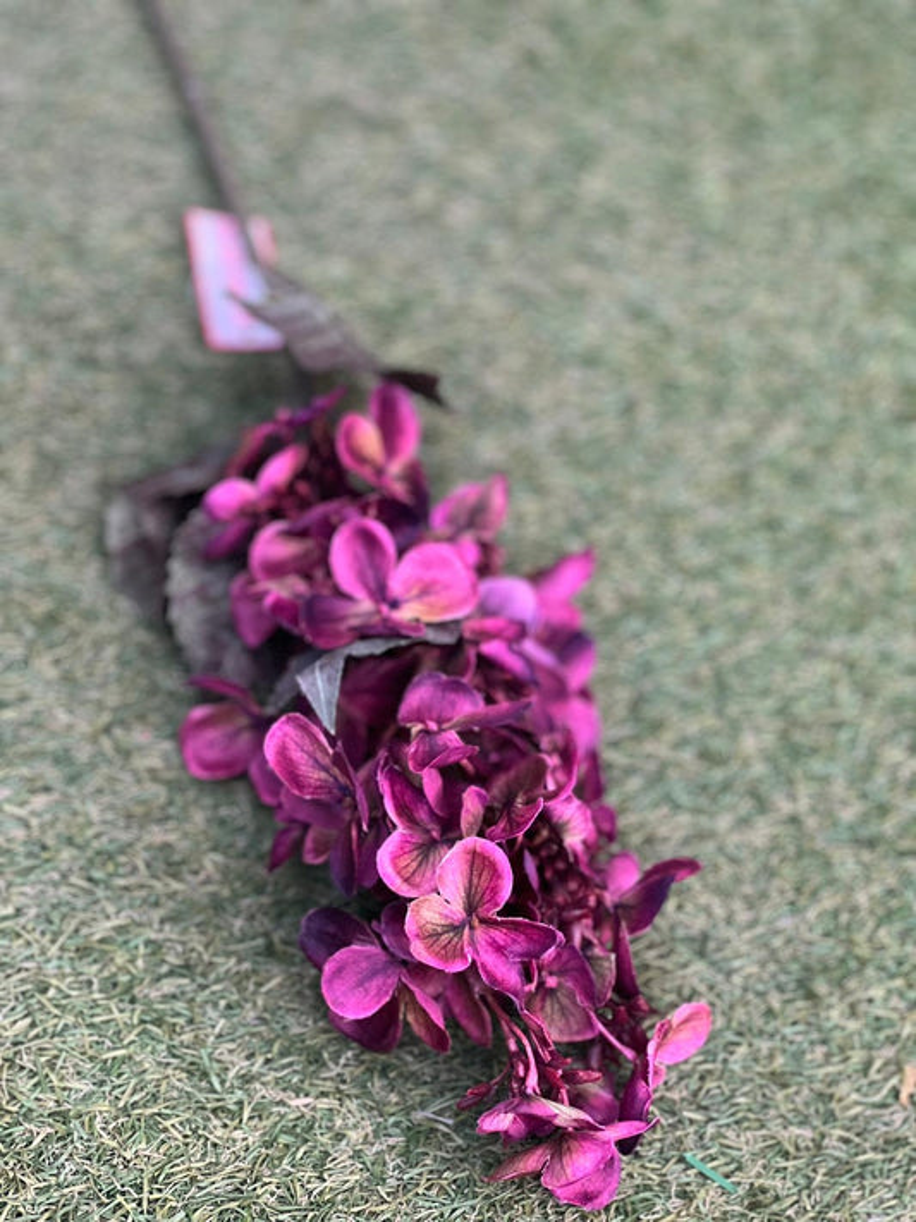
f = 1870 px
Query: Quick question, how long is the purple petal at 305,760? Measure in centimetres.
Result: 3.3cm.
